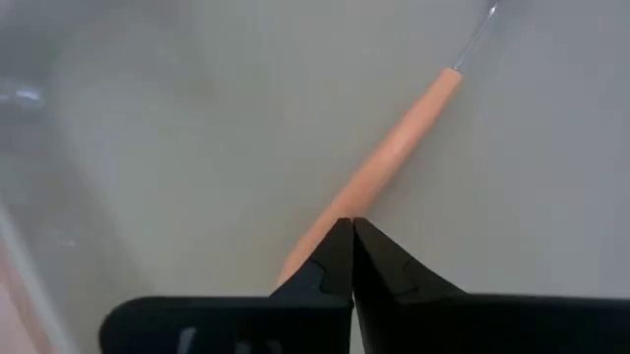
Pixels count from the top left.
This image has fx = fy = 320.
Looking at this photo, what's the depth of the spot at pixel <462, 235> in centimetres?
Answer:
11.2
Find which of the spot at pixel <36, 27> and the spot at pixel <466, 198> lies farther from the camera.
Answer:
spot at pixel <36, 27>
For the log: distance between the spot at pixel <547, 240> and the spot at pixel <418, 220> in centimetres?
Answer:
4.2
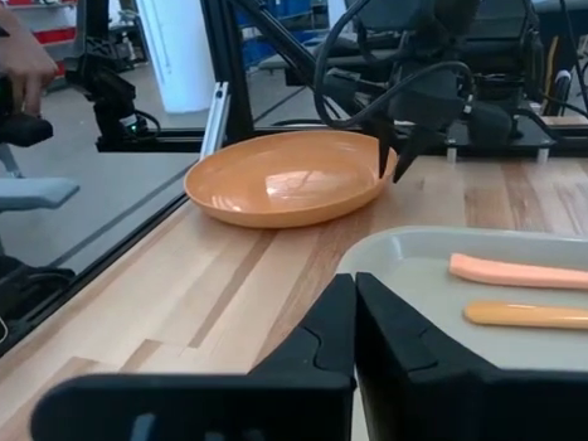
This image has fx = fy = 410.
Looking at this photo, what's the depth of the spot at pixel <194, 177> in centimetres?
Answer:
47.1
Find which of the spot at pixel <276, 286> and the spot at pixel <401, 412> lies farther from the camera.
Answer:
spot at pixel <276, 286>
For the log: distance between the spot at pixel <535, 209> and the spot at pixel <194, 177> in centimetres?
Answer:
36.1
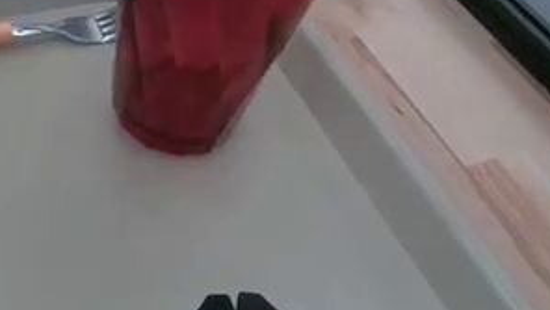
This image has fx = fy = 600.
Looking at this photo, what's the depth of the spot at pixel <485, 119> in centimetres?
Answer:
38.6
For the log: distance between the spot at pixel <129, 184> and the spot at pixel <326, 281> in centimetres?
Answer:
10.3
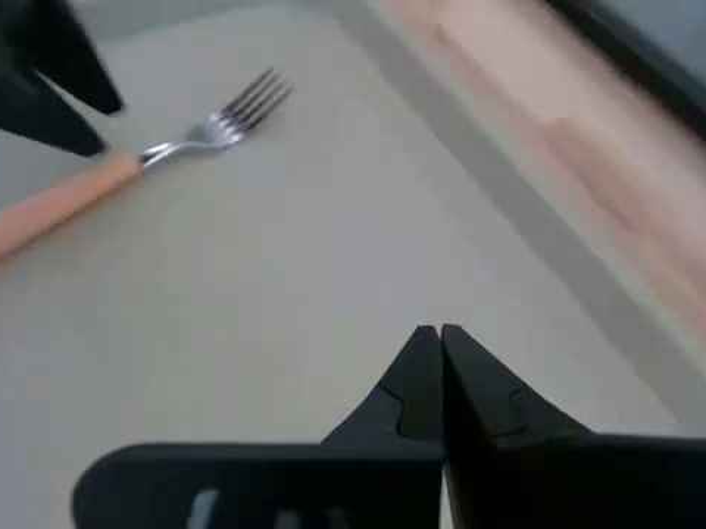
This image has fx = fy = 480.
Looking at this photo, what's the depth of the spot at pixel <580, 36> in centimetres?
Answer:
34.8
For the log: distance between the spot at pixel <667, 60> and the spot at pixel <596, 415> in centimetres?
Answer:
26.1
